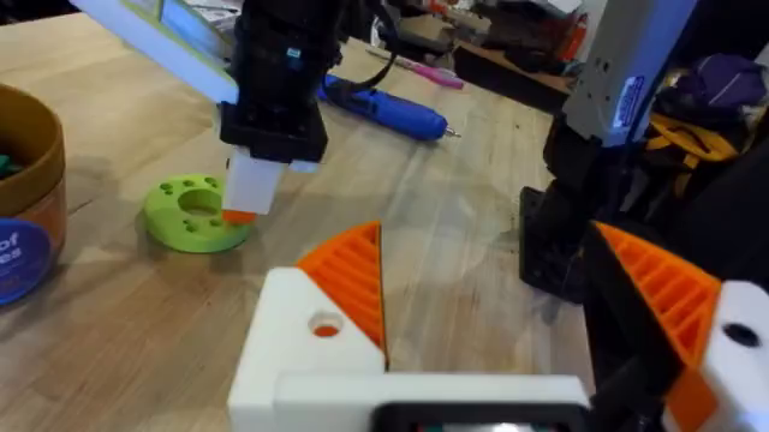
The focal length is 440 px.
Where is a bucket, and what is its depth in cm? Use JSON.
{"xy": [33, 203], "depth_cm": 24.0}
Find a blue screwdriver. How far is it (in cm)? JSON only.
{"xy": [404, 115], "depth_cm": 61.0}
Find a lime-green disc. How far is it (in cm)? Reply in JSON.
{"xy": [188, 227], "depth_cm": 34.8}
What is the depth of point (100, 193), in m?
0.373
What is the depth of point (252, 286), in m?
0.343
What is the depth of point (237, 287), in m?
0.338
